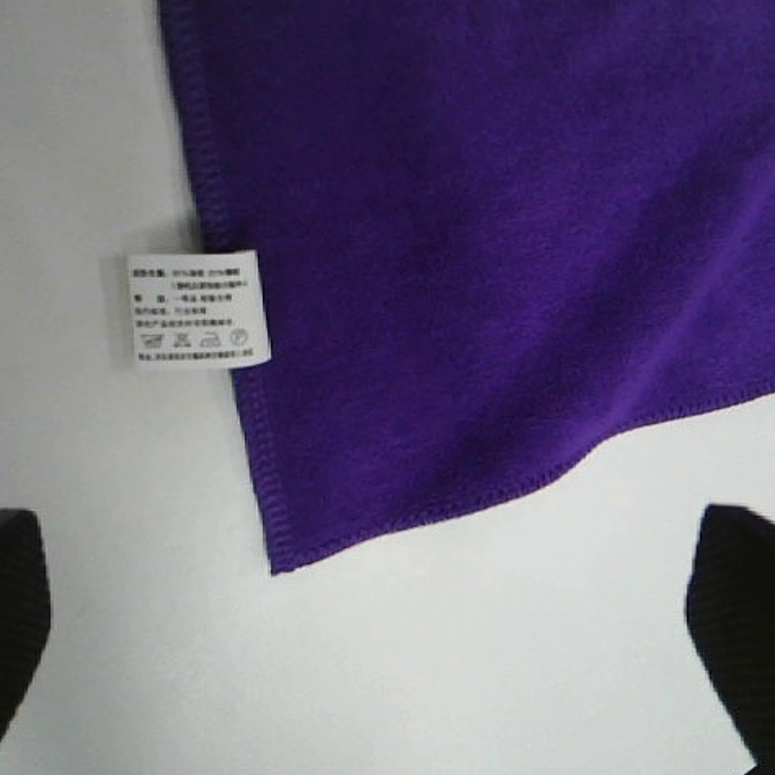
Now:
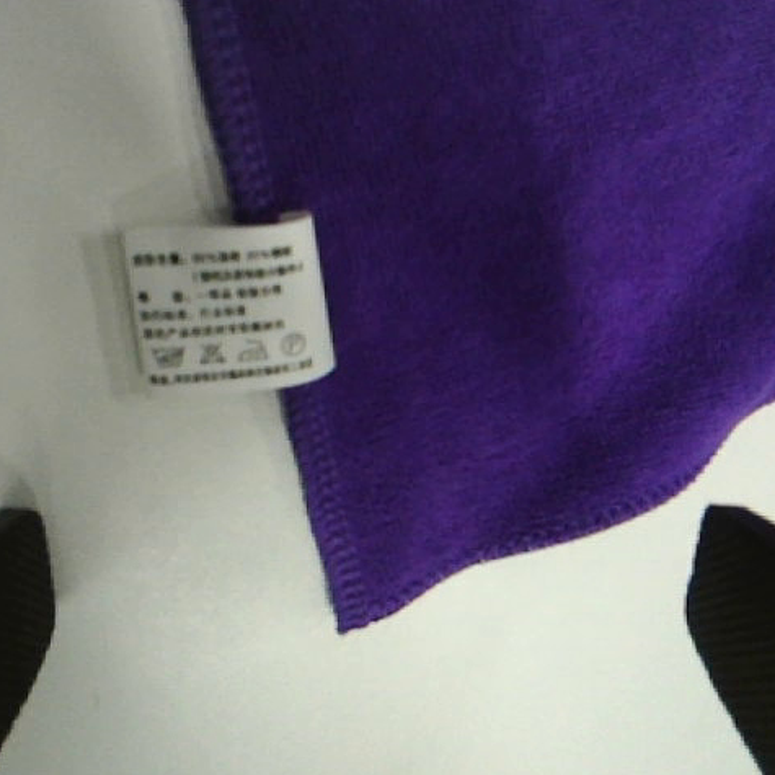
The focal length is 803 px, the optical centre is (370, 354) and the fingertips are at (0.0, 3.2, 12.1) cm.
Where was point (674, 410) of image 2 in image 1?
[536, 418]
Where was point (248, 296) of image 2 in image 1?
[208, 300]
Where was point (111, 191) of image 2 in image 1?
[121, 228]
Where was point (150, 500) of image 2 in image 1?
[134, 452]
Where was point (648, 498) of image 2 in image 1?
[517, 486]
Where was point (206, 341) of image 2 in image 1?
[178, 331]
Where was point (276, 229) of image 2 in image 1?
[229, 256]
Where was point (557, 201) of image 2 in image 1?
[439, 257]
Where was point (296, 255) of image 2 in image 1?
[242, 275]
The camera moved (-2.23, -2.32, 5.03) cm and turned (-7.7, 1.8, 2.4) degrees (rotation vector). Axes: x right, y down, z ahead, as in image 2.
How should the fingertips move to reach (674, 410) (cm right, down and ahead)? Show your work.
In image 1: (536, 418)
Lens distortion: small
With the camera's turn undone = (536, 418) rotated by (7.7, -1.8, -2.4) degrees = (510, 303)
Disparity in x = 510 - 674 = -164 px
Pixels from centre = 510 - 370 = 140 px
Depth = (focal length × move right - pixels from centre × move ahead) / disparity = (803 × (-2.23) - 140 × 5.03) / (-164) = (-1790.69 - 704.2) / (-164) = -2494.89 / (-164) = 15.2 cm
Right of the camera = (x - centre x) × depth / focal length = (674 - 370) × 15.2 / 803 = 5.8 cm
Down from the camera = (y - centre y) × depth / focal length = (410 - 354) × 15.2 / 803 = 1.1 cm
From the fingertips = (right, down, depth) - fingertips = (5.8, 1.1, 15.2) - (0.0, 3.2, 12.1) = (5.8, -2.1, 3.1) cm
Is that point where the fingertips would close? no
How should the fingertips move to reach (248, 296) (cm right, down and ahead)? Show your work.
In image 1: (208, 300)
Lens distortion: small
With the camera's turn undone = (208, 300) rotated by (7.7, -1.8, -2.4) degrees = (174, 197)
Disparity in y = 197 - 296 = -99 px
Pixels from centre = 197 - 354 = -157 px
Depth = (focal length × move down - pixels from centre × move ahead) / disparity = (803 × (-2.32) - (-157) × 5.03) / (-99) = (-1862.96 - (-789.71)) / (-99) = -1073.25 / (-99) = 10.8 cm
Right of the camera = (x - centre x) × depth / focal length = (248 - 370) × 10.8 / 803 = -1.6 cm
Down from the camera = (y - centre y) × depth / focal length = (296 - 354) × 10.8 / 803 = -0.8 cm
From the fingertips = (right, down, depth) - fingertips = (-1.6, -0.8, 10.8) - (0.0, 3.2, 12.1) = (-1.6, -4.0, -1.3) cm
Is that point where the fingertips would close? no
